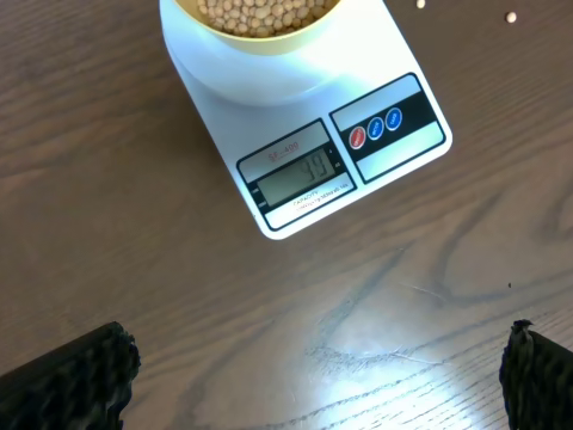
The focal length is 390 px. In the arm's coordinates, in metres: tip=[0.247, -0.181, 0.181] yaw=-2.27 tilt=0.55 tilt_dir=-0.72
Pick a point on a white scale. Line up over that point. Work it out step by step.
White scale: at (313, 151)
Spot straight below the gripper: (318, 285)
Gap right in the image ≈ -0.004 m
Gap up in the image ≈ 0.093 m
Image right, in the arm's axes = (cos(yaw), sin(yaw)) = (cos(-2.27), sin(-2.27)) = (-0.644, -0.765)
Image up, in the arm's axes = (-sin(yaw), cos(yaw)) = (0.765, -0.644)
Move = gap right · image right + gap up · image up = -0.004 · (-0.644, -0.765) + 0.093 · (0.765, -0.644) = (0.074, -0.057) m
Target = tip + move = (0.247, -0.181) + (0.074, -0.057) = (0.321, -0.238) m
Length of the move = √(0.074² + (-0.057)²) = 0.093 m
Lined up already (within 0.02 m)? 0.093 ≥ 0.02, so no
